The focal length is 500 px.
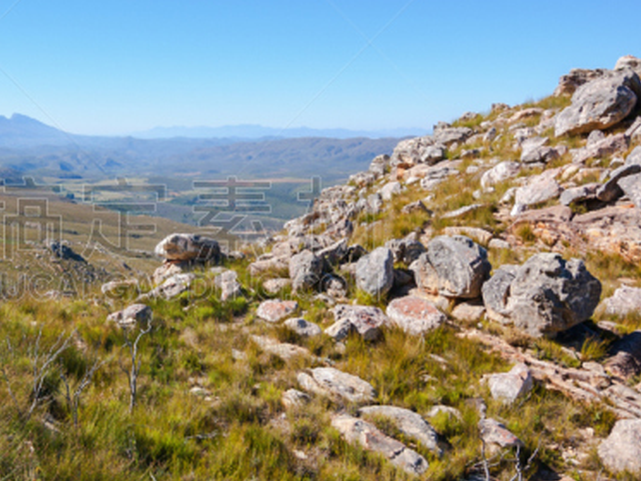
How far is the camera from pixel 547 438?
7.03 m

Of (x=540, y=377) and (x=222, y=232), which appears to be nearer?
(x=540, y=377)

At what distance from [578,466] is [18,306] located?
932 cm

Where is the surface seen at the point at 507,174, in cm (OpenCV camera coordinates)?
(486, -185, 1639)

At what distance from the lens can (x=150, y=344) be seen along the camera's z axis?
8.15m

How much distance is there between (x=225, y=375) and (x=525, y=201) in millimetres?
9107

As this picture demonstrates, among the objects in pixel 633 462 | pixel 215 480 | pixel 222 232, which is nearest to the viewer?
pixel 215 480

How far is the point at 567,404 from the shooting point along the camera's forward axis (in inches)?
297

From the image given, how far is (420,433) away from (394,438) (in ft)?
1.09

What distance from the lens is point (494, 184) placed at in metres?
16.2

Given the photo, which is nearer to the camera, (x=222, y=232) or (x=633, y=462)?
(x=633, y=462)

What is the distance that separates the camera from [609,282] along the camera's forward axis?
10653 mm

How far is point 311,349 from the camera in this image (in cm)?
847

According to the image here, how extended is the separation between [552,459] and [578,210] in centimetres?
734

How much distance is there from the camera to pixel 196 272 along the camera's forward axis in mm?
12274

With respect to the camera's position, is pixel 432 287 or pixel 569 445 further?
pixel 432 287

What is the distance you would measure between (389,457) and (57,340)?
5077 mm

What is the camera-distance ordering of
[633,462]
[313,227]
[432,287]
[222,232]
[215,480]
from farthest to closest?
[222,232] → [313,227] → [432,287] → [633,462] → [215,480]

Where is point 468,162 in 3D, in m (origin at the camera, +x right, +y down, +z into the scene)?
(4.62, -2.69, 19.65)

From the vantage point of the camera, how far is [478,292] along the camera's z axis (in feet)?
31.7

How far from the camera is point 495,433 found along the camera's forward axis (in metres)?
6.71

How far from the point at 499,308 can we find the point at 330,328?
2.63m

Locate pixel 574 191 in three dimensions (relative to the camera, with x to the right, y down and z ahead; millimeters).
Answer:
(5124, -1043, 12988)
